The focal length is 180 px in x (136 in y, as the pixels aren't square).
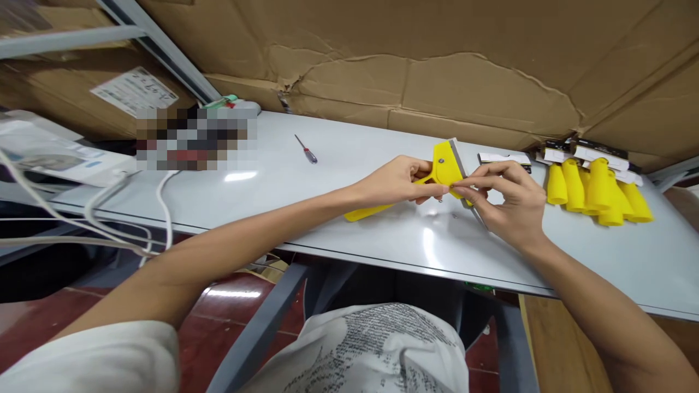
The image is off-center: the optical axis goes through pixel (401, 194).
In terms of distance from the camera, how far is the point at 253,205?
300mm

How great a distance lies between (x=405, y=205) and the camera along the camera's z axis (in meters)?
0.304

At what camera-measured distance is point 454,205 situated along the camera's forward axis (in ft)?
1.026

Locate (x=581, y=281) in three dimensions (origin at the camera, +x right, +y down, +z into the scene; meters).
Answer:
(0.202, 0.129, 0.196)

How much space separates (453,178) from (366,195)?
11.2cm

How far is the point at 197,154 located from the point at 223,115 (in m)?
0.117

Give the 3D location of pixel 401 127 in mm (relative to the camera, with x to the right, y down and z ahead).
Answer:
(2, -220, 433)

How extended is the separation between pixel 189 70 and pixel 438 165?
1.892 ft

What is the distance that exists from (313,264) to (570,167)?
0.755m

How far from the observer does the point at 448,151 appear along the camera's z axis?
206 mm

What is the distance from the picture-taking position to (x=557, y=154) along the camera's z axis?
377mm

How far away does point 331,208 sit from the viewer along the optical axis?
0.645 ft

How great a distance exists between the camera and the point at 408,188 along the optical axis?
0.188m

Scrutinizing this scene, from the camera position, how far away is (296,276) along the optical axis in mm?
404

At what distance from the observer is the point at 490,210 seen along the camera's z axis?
201 mm

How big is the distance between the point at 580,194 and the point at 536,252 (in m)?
0.235

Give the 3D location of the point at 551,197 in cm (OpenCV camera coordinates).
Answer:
(28.8, 0.6, 33.4)
